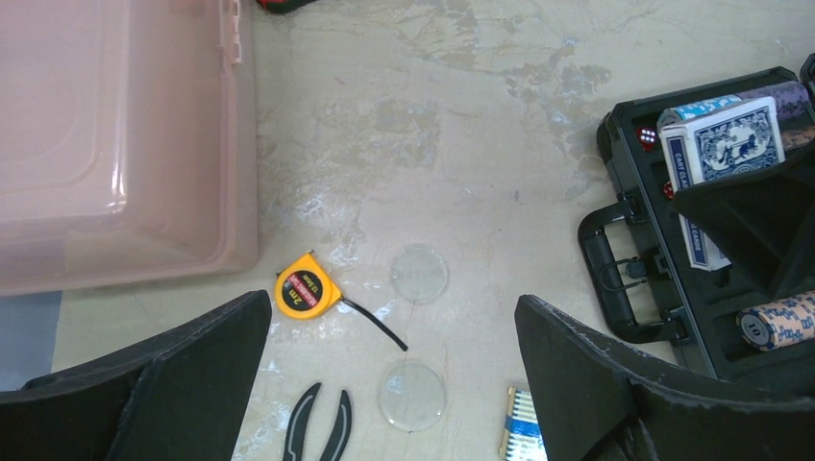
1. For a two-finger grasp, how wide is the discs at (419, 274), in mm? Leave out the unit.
60
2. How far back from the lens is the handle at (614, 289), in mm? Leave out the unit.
412
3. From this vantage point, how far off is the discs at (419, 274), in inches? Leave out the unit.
17.0
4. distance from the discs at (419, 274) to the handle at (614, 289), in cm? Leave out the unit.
19.6
